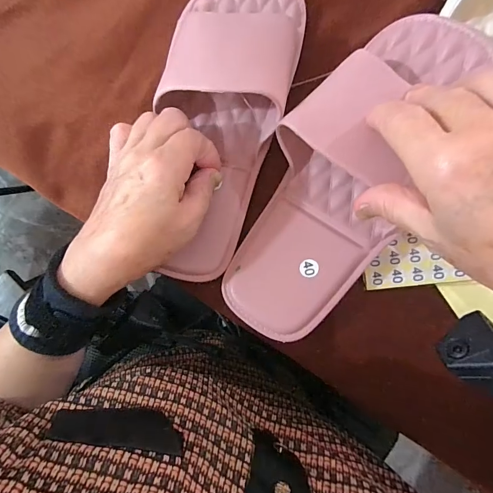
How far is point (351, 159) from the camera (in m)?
0.208
